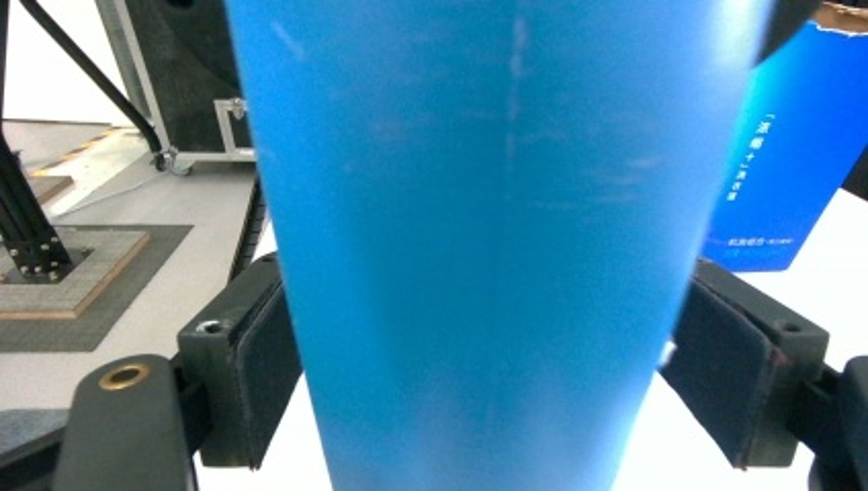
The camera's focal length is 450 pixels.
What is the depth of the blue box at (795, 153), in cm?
27.9
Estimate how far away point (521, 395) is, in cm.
6.8
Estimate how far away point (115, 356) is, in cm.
111.5
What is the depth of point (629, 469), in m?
0.193
